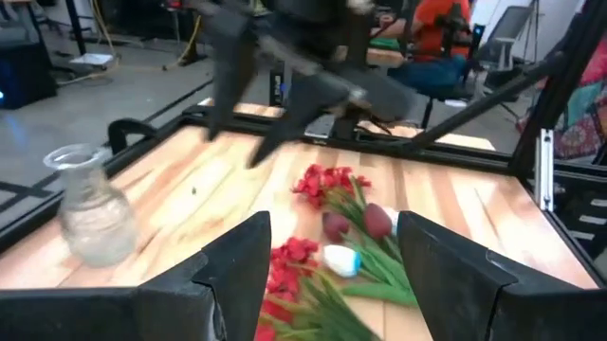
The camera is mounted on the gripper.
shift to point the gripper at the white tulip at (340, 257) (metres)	0.029 to the right, 0.161 down
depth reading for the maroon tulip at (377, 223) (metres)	0.401
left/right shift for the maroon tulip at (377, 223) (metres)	0.082 to the right
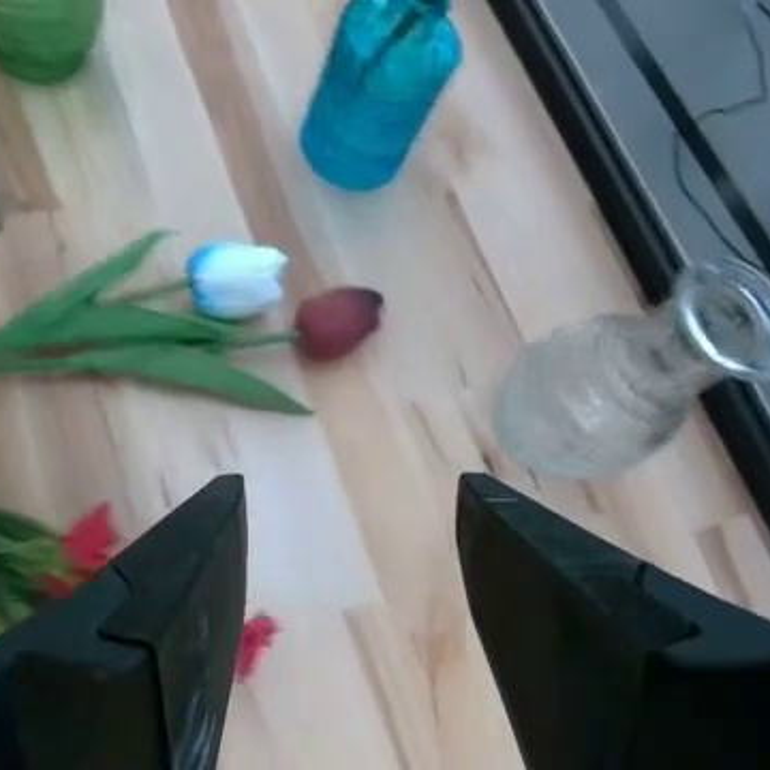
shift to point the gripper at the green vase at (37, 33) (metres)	0.135 to the left, 0.101 up
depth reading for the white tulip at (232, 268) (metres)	0.321
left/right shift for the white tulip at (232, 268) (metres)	0.038 to the left
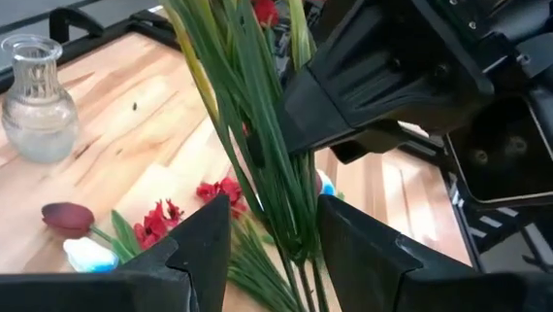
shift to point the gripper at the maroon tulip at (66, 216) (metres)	0.184 to the left, 0.103 down
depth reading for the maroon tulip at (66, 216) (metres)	0.302
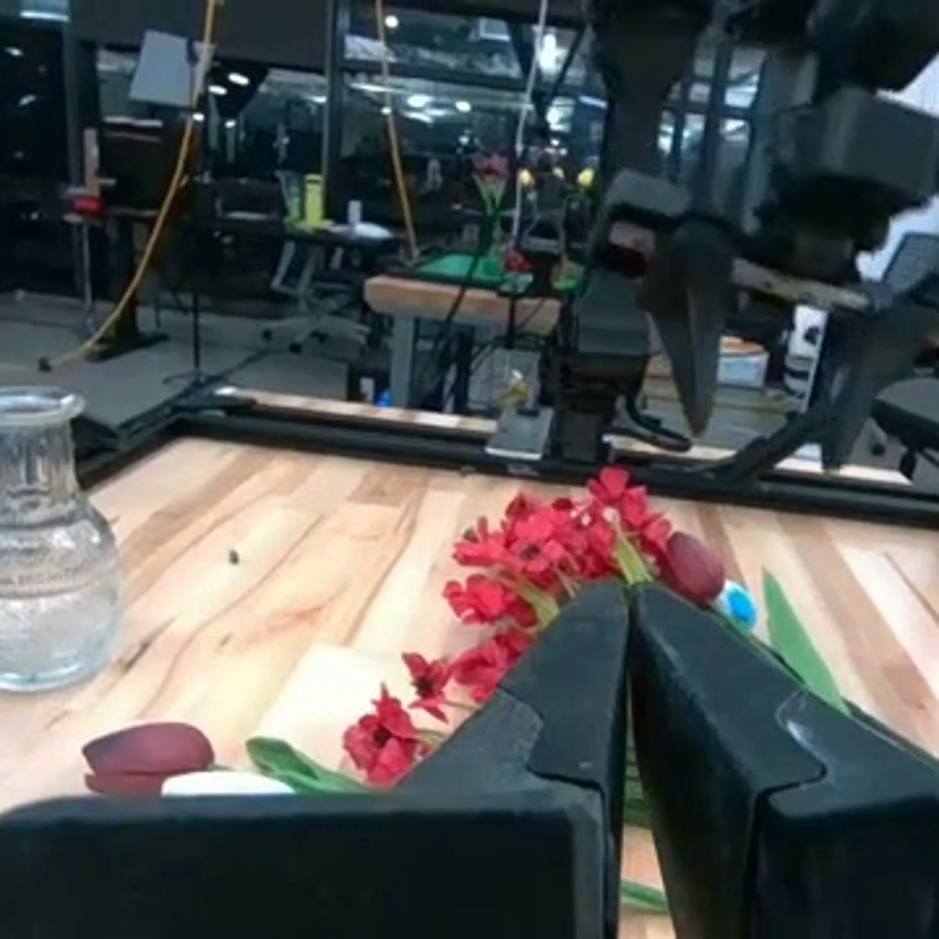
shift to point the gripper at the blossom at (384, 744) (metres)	0.077 to the left, 0.167 down
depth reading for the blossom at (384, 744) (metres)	0.347
